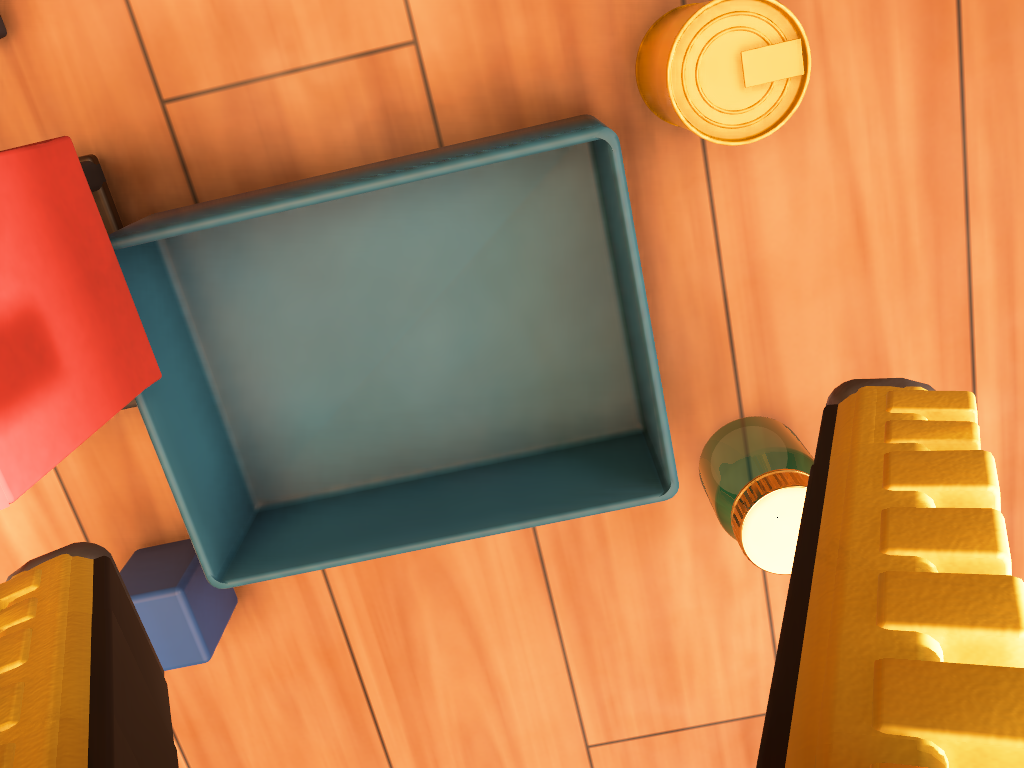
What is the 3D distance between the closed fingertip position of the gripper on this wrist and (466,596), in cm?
42.2

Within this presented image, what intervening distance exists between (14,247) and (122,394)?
0.076 metres

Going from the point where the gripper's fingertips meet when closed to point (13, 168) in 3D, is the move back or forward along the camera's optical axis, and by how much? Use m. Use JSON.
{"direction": "forward", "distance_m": 0.190}

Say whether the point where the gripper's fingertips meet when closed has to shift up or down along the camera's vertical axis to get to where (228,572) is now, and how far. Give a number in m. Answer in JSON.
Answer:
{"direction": "down", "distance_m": 0.071}

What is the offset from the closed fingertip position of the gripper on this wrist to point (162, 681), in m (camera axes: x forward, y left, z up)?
(0.001, 0.049, -0.022)

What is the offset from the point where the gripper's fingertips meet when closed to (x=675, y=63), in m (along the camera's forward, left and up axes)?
(0.220, -0.071, 0.153)

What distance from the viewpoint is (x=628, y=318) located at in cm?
46.3

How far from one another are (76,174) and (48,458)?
0.125 m

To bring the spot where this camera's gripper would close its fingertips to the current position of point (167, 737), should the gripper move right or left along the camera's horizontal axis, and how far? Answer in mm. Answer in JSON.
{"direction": "left", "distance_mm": 42}

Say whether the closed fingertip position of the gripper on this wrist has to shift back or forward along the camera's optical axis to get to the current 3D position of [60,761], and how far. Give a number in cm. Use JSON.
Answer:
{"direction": "back", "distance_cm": 4.9}

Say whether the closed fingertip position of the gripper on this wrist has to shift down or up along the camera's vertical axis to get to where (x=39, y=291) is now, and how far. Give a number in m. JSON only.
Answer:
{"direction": "up", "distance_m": 0.059}

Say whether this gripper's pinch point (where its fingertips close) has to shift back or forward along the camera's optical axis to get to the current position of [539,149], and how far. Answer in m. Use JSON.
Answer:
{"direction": "forward", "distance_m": 0.237}

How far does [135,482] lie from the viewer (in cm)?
51.6

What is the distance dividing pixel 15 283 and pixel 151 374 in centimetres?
8.8

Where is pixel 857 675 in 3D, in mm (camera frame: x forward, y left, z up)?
(75, -29, -25)

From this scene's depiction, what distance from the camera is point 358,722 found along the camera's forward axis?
579 millimetres

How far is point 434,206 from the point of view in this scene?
0.457 meters

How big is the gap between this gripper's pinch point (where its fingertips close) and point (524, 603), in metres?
0.425

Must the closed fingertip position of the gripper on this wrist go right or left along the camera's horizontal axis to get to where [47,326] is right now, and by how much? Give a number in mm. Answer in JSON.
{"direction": "left", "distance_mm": 166}

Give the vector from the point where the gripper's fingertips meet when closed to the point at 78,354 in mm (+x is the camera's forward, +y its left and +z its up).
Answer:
(208, 163, 36)
